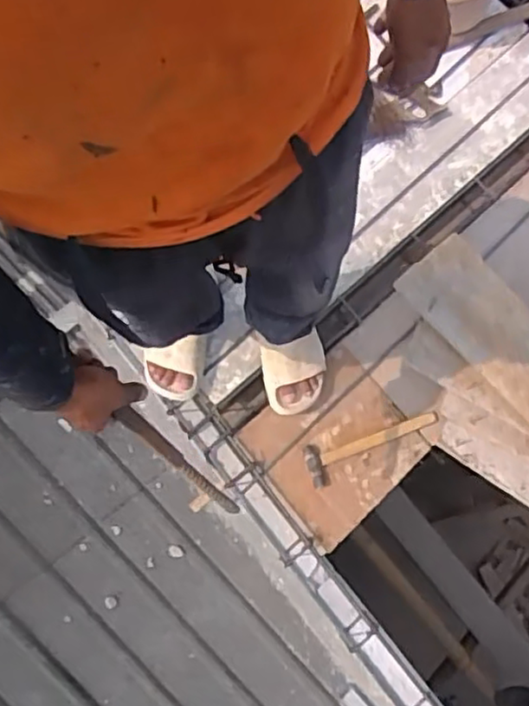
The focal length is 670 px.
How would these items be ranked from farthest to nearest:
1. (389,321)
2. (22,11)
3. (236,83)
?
(389,321) → (236,83) → (22,11)

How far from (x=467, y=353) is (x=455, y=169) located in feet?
1.64

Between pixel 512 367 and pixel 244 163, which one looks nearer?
pixel 244 163

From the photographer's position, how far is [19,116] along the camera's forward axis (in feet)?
0.86

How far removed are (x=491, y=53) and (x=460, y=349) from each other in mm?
778

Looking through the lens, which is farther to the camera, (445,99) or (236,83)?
(445,99)

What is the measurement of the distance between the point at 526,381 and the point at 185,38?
1.19 m

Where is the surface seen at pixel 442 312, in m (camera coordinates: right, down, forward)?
(0.351, -0.080, 1.326)

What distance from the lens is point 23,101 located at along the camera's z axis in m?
0.26

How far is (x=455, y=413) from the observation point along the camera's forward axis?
137.3 centimetres

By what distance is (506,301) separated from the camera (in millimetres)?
1360

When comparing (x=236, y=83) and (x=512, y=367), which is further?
(x=512, y=367)

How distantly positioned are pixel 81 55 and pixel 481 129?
4.939ft

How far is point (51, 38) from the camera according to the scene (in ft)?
0.76

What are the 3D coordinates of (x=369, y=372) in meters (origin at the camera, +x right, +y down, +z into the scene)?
(0.224, 0.042, 1.448)

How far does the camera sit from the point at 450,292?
4.374 ft

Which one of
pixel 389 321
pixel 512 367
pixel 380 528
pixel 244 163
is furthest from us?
pixel 380 528

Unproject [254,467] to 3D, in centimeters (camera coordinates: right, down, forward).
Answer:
(-2.1, 23.6, 140.3)

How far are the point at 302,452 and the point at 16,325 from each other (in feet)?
2.94

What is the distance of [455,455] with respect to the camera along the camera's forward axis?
1372mm

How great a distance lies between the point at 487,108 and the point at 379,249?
453 mm

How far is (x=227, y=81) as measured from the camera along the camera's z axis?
325 mm

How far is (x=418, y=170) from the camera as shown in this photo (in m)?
1.55
